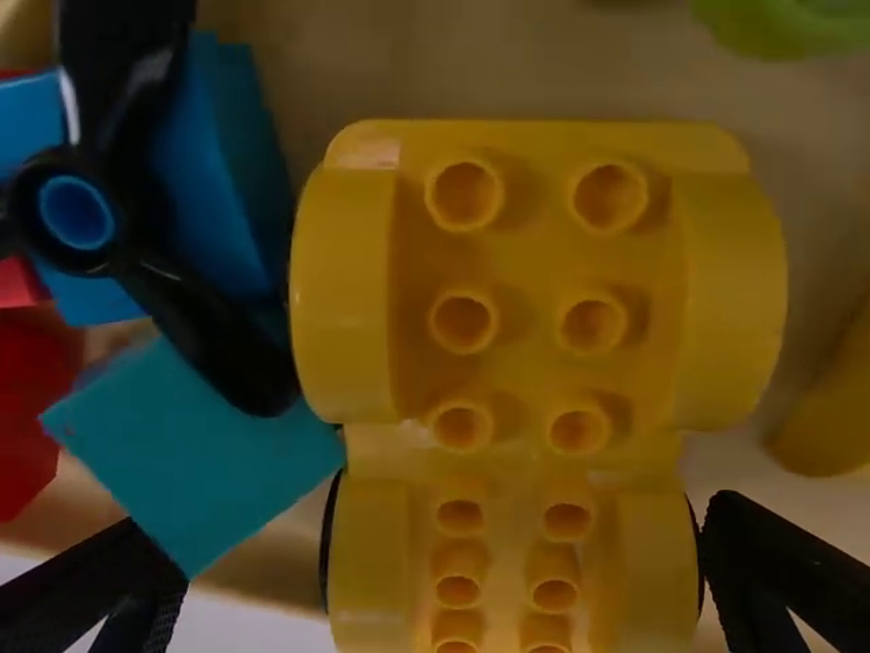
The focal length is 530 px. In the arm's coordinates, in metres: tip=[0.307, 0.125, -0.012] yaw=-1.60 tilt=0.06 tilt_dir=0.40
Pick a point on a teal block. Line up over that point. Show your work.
Teal block: at (205, 456)
Where the gripper would land: (449, 524)
Gap right in the image ≈ -0.035 m
Gap up in the image ≈ 0.023 m
Image right, in the arm's axes = (cos(yaw), sin(yaw)) = (cos(-1.60), sin(-1.60)) = (-0.029, -1.000)
Image up, in the arm's axes = (-sin(yaw), cos(yaw)) = (1.000, -0.029)
Move = gap right × image right + gap up × image up = -0.035 × (-0.029, -1.000) + 0.023 × (1.000, -0.029) = (0.024, 0.034) m
New position = tip + move = (0.307, 0.125) + (0.024, 0.034) = (0.331, 0.159) m
Length of the move = √(0.024² + 0.034²) = 0.042 m
Lined up before the move (within 0.02 m)? 0.042 ≥ 0.02, so no
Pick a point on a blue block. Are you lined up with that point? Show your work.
Blue block: at (205, 163)
Where the gripper would land: (449, 524)
Gap right in the image ≈ -0.030 m
Gap up in the image ≈ 0.063 m
Image right, in the arm's axes = (cos(yaw), sin(yaw)) = (cos(-1.60), sin(-1.60)) = (-0.029, -1.000)
Image up, in the arm's axes = (-sin(yaw), cos(yaw)) = (1.000, -0.029)
Move = gap right × image right + gap up × image up = -0.030 × (-0.029, -1.000) + 0.063 × (1.000, -0.029) = (0.064, 0.028) m
New position = tip + move = (0.307, 0.125) + (0.064, 0.028) = (0.371, 0.153) m
Length of the move = √(0.064² + 0.028²) = 0.070 m
Lined up (within 0.02 m)? 0.070 ≥ 0.02, so no
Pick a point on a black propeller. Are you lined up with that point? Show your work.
Black propeller: at (197, 328)
Where the gripper would land: (449, 524)
Gap right in the image ≈ -0.032 m
Gap up in the image ≈ 0.043 m
Image right, in the arm's axes = (cos(yaw), sin(yaw)) = (cos(-1.60), sin(-1.60)) = (-0.029, -1.000)
Image up, in the arm's axes = (-sin(yaw), cos(yaw)) = (1.000, -0.029)
Move = gap right × image right + gap up × image up = -0.032 × (-0.029, -1.000) + 0.043 × (1.000, -0.029) = (0.044, 0.031) m
New position = tip + move = (0.307, 0.125) + (0.044, 0.031) = (0.351, 0.156) m
Length of the move = √(0.044² + 0.031²) = 0.054 m
Lined up (within 0.02 m)? 0.054 ≥ 0.02, so no
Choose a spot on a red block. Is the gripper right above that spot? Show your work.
Red block: at (27, 410)
Where the gripper would land: (449, 524)
Gap right in the image ≈ -0.075 m
Gap up in the image ≈ 0.020 m
Image right, in the arm's axes = (cos(yaw), sin(yaw)) = (cos(-1.60), sin(-1.60)) = (-0.029, -1.000)
Image up, in the arm's axes = (-sin(yaw), cos(yaw)) = (1.000, -0.029)
Move = gap right × image right + gap up × image up = -0.075 × (-0.029, -1.000) + 0.020 × (1.000, -0.029) = (0.022, 0.074) m
New position = tip + move = (0.307, 0.125) + (0.022, 0.074) = (0.329, 0.199) m
Length of the move = √(0.022² + 0.074²) = 0.077 m
Lined up (within 0.02 m)? 0.077 ≥ 0.02, so no
